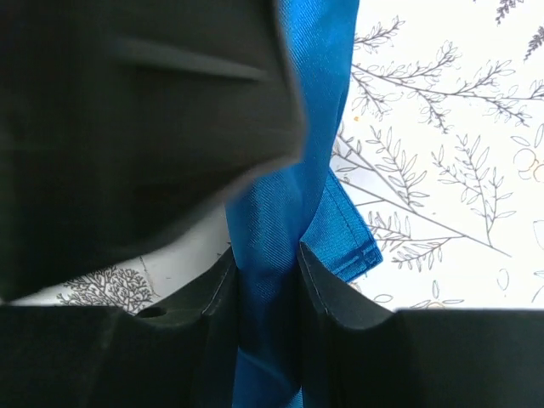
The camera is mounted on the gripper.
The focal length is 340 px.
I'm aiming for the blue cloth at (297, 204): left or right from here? Right
